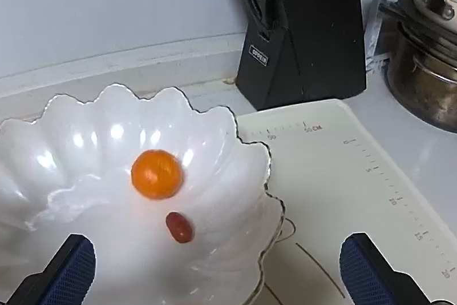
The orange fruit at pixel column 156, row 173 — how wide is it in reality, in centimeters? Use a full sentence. The orange fruit at pixel column 156, row 173 is roughly 4.7 cm across.
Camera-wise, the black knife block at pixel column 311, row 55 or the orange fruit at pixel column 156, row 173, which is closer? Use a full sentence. Between the black knife block at pixel column 311, row 55 and the orange fruit at pixel column 156, row 173, the one closer to the camera is the orange fruit.
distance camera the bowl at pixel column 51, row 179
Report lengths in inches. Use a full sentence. From the viewpoint of this photo, the bowl at pixel column 51, row 179 is 13.0 in away.
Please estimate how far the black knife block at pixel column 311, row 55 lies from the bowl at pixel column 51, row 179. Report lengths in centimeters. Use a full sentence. From the black knife block at pixel column 311, row 55 to the bowl at pixel column 51, row 179 it is 32.1 cm.
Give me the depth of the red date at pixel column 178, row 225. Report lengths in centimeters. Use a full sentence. The distance from the camera to the red date at pixel column 178, row 225 is 28.7 cm.
